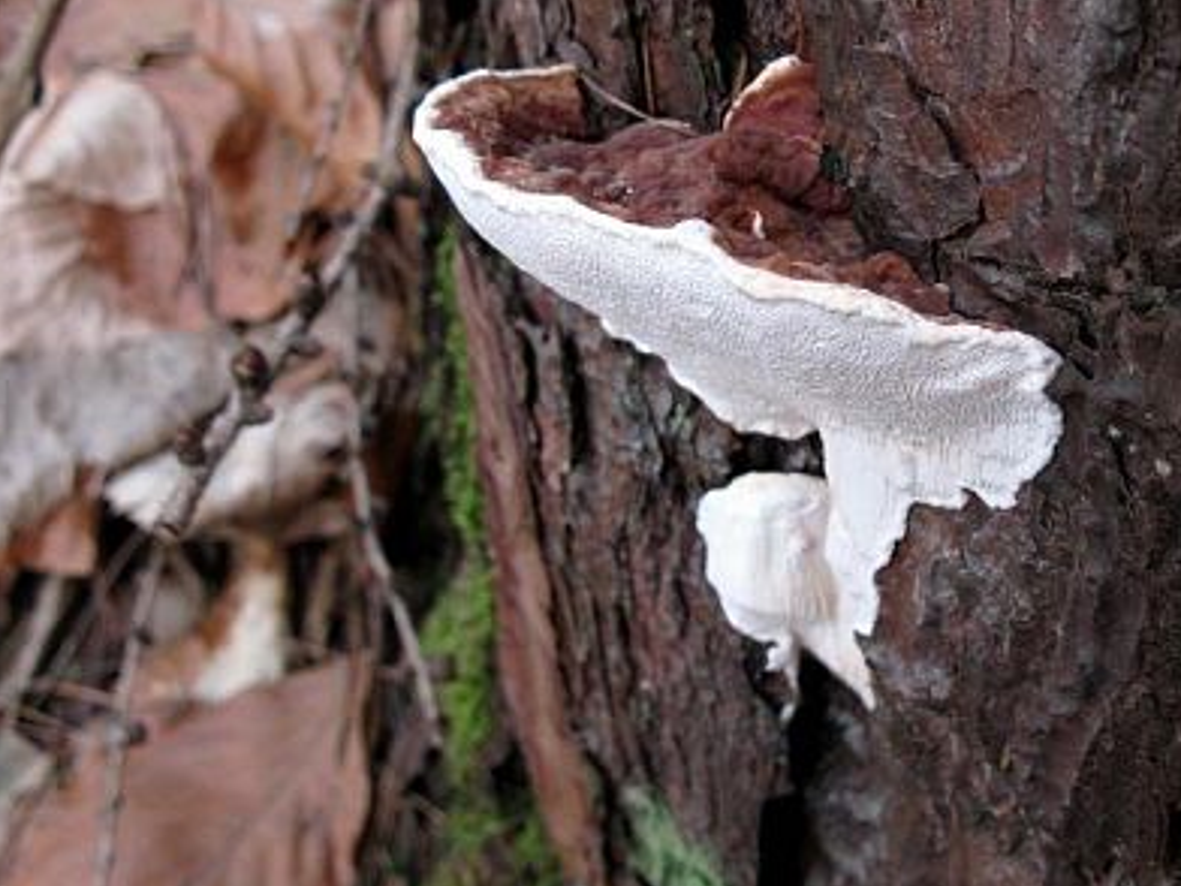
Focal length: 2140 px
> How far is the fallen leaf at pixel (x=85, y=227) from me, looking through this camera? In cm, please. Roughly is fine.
36cm
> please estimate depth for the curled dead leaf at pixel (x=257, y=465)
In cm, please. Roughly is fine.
35cm
